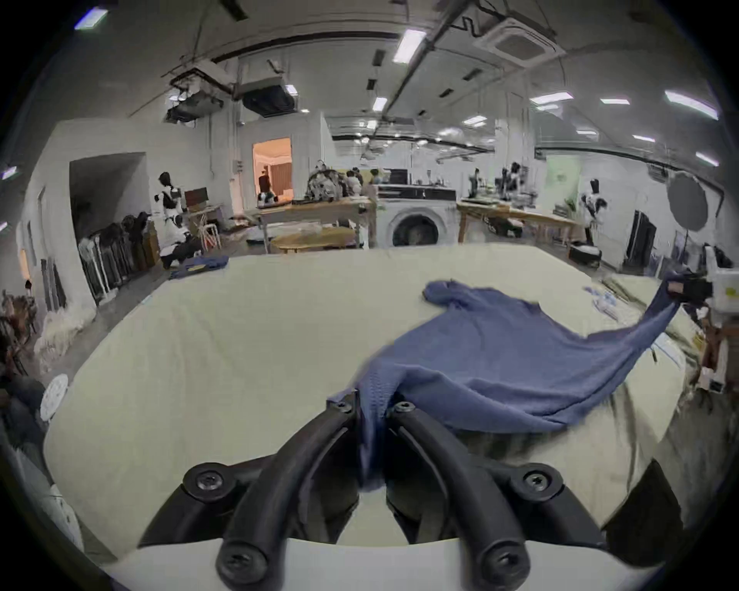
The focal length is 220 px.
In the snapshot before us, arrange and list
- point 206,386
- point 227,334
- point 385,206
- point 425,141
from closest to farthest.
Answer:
point 206,386 → point 227,334 → point 385,206 → point 425,141

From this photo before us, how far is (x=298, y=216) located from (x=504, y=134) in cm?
689.9

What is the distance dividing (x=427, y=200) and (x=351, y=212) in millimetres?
557

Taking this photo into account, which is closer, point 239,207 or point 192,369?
point 192,369

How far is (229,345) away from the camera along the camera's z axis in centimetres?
40.1

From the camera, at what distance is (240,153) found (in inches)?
180.63

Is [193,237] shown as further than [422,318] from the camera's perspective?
Yes

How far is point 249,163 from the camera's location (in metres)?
4.820

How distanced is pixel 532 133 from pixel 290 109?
7.055 metres

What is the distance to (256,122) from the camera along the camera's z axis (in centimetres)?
430.2

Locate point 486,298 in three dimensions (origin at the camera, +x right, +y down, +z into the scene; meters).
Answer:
(0.318, 0.005, 0.546)

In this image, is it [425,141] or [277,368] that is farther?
[425,141]

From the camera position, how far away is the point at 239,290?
2.014ft

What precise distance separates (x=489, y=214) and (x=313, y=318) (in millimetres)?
1619

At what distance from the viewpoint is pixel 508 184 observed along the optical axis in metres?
3.455

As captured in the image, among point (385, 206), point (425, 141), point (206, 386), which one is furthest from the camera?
point (425, 141)

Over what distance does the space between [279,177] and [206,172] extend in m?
2.116

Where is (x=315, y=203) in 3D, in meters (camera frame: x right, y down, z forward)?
(-0.390, -0.660, 1.443)

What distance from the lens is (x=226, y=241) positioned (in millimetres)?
3784

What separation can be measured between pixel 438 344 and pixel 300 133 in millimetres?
6555

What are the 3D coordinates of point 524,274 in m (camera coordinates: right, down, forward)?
(0.615, -0.084, 0.730)

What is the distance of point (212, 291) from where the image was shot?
1.977 feet

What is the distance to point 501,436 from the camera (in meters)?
0.238
